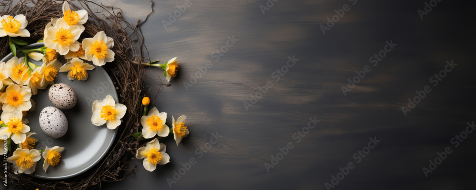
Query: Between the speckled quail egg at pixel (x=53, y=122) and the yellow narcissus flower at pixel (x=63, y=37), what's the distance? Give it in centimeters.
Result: 8.7
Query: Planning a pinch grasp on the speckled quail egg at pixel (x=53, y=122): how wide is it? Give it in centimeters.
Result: 2.8
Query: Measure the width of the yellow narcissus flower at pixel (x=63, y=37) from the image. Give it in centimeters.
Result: 3.6
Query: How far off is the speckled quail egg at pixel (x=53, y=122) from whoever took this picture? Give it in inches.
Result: 13.3
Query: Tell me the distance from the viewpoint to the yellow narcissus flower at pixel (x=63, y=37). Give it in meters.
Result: 0.340
